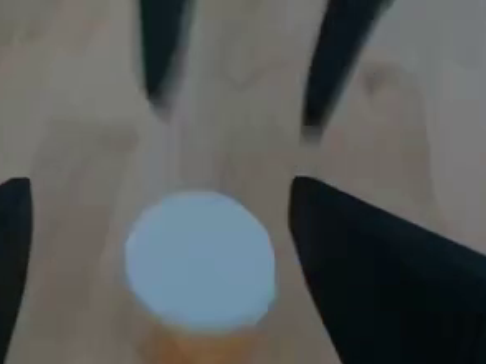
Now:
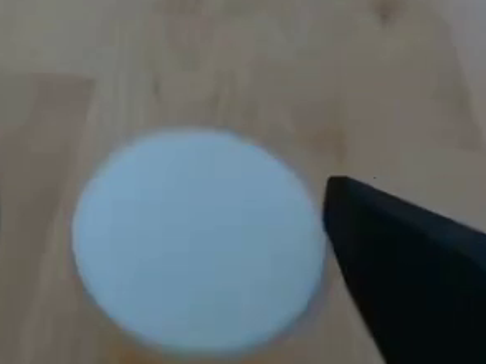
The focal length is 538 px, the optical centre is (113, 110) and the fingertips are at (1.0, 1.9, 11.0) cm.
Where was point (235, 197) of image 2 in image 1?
[224, 244]
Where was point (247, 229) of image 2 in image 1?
[229, 264]
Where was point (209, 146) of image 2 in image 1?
[214, 209]
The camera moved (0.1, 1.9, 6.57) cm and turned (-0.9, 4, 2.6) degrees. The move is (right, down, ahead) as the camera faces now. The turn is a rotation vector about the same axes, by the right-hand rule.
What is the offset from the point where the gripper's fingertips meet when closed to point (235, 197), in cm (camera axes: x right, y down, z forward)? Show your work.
Match in image 1: (224, 244)
Lens distortion: small
Without the rotation = (224, 244) rotated by (0.9, -4, -2.6) degrees = (191, 229)
Parallax in x = 191 − 235 = -44 px
Pixels from centre = 191 − 113 = 78 px
Depth = (focal length × move right − pixels from centre × move ahead) ÷ parallax = (538 × 0.1 − 78 × 6.57) ÷ (-44) = (53.8 − 512.46) ÷ (-44) = -458.66 ÷ (-44) = 10.4 cm
Right of the camera = (x − centre x) × depth ÷ focal length = (235 − 113) × 10.4 ÷ 538 = 2.4 cm
Down from the camera = (y − centre y) × depth ÷ focal length = (197 − 110) × 10.4 ÷ 538 = 1.7 cm
Offset = (right, down, depth) − fingertips = (2.4, 1.7, 10.4) − (1.0, 1.9, 11.0) = (1.4, -0.2, -0.6) cm
Between the fingers? yes
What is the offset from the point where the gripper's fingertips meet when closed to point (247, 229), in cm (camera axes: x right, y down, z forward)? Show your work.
Match in image 1: (229, 264)
Lens distortion: small
Without the rotation = (229, 264) rotated by (0.9, -4, -2.6) degrees = (196, 249)
Parallax in x = 196 − 247 = -51 px
Pixels from centre = 196 − 113 = 83 px
Depth = (focal length × move right − pixels from centre × move ahead) ÷ parallax = (538 × 0.1 − 83 × 6.57) ÷ (-51) = (53.8 − 545.31) ÷ (-51) = -491.51 ÷ (-51) = 9.6 cm
Right of the camera = (x − centre x) × depth ÷ focal length = (247 − 113) × 9.6 ÷ 538 = 2.4 cm
Down from the camera = (y − centre y) × depth ÷ focal length = (229 − 110) × 9.6 ÷ 538 = 2.1 cm
Offset = (right, down, depth) − fingertips = (2.4, 2.1, 9.6) − (1.0, 1.9, 11.0) = (1.4, 0.2, -1.4) cm
Between the fingers? yes
